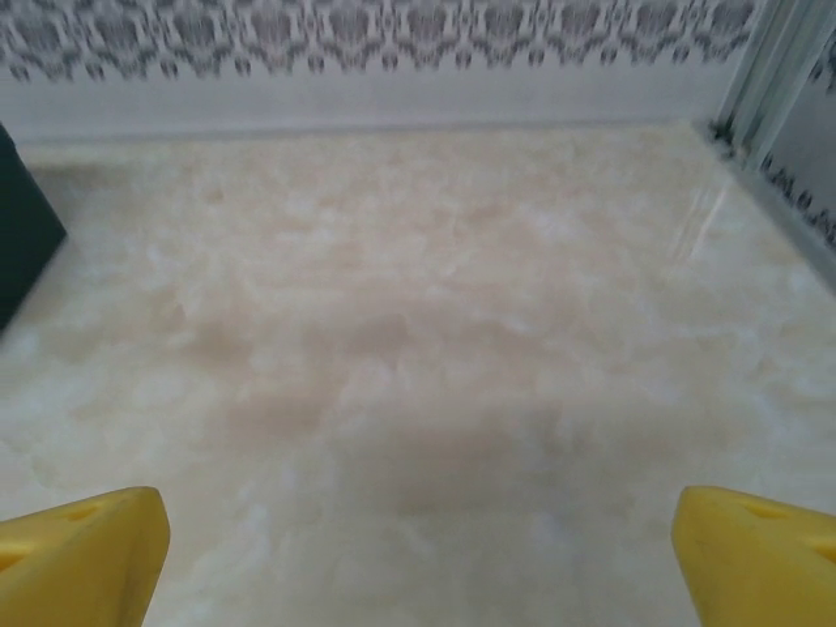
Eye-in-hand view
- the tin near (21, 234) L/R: left
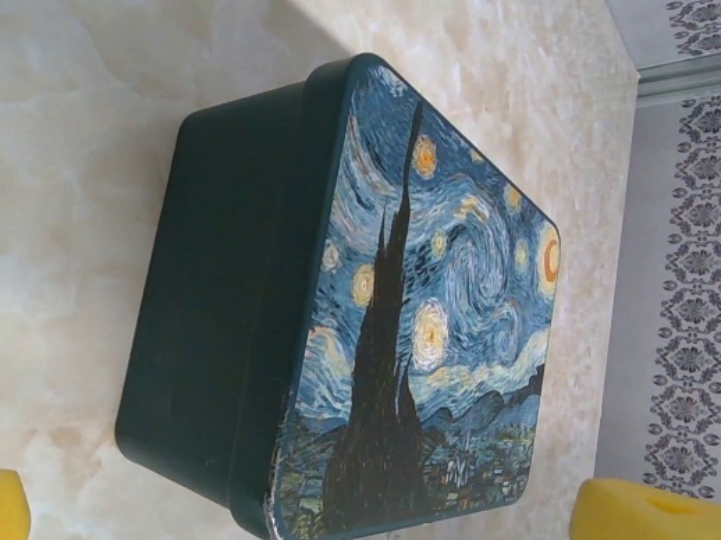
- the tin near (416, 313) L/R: right
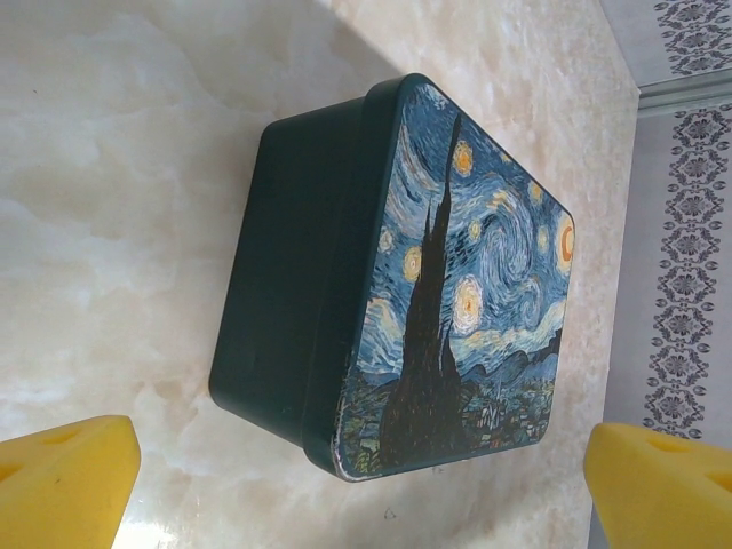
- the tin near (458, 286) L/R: right
